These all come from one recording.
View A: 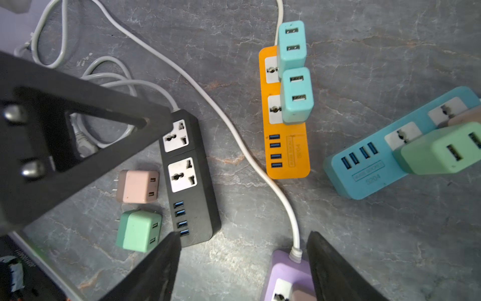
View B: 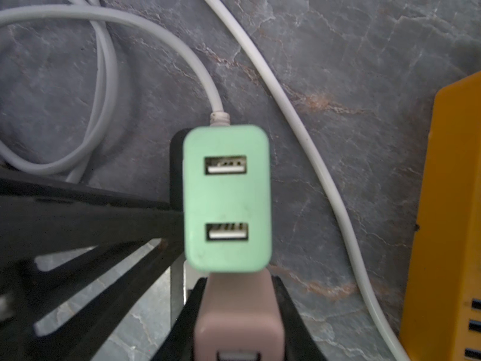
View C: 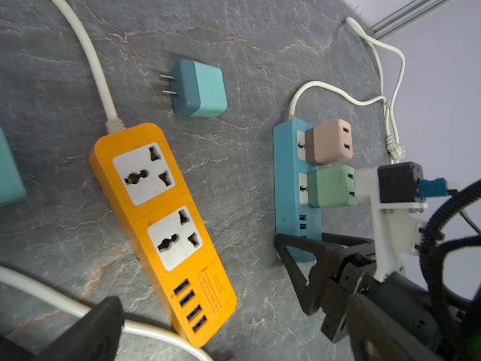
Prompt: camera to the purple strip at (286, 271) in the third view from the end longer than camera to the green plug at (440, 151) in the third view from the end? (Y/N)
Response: Y.

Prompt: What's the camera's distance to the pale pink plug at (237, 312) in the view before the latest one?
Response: Roughly 6.0 cm.

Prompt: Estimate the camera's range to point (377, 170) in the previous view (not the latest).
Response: Roughly 13.2 cm.

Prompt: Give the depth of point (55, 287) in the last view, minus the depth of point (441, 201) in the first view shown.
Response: -4.6 cm.

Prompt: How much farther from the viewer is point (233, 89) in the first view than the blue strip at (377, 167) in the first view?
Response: Roughly 7.6 cm.

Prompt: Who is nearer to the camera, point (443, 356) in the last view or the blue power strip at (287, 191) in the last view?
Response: Point (443, 356) in the last view.

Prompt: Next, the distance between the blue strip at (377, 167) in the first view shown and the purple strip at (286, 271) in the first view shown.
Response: Roughly 14.0 cm.

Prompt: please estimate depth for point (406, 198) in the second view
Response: Roughly 13.1 cm.

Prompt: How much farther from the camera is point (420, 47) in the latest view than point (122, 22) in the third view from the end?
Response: 25.4 cm.

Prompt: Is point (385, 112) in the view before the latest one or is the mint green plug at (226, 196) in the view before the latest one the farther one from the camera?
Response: Point (385, 112) in the view before the latest one.

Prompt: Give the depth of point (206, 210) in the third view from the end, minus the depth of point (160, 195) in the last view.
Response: 3.9 cm.

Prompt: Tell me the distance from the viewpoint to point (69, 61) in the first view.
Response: Roughly 32.3 cm.

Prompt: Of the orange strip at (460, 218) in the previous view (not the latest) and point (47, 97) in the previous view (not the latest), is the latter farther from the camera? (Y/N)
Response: Y.

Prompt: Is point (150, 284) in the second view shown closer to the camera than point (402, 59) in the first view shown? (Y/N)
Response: Y.

